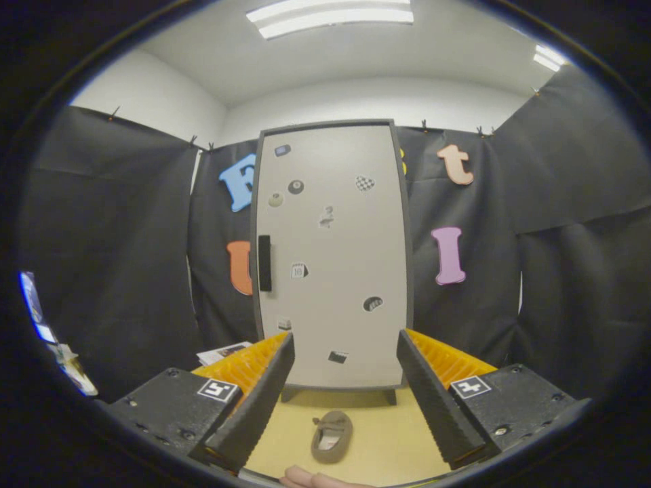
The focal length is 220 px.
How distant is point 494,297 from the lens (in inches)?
34.45

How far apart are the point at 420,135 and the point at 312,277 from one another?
1.19 meters

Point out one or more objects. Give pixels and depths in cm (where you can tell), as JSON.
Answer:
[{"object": "yellow bench", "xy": [387, 440]}, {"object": "closed grey shoe cabinet", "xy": [333, 251], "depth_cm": 51.2}, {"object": "grey-brown slipper", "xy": [331, 436]}]

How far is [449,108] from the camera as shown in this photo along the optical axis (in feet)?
4.68

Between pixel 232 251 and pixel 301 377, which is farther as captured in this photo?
pixel 232 251

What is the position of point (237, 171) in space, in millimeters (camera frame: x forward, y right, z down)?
(1185, -530, -498)

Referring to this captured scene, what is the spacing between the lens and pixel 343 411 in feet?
1.52

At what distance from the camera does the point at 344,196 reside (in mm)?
523

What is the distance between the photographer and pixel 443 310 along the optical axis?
95.8 cm

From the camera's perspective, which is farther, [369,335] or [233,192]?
[233,192]

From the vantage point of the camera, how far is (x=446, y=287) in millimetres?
970

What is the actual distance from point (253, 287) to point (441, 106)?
2.22 meters

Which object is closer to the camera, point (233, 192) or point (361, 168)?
point (361, 168)

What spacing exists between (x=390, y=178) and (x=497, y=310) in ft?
3.29

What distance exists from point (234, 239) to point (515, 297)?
1554mm

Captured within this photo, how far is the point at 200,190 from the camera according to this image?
1173 mm

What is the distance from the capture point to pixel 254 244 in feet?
1.80

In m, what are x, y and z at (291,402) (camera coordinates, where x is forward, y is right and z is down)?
(0.512, -0.117, 0.562)
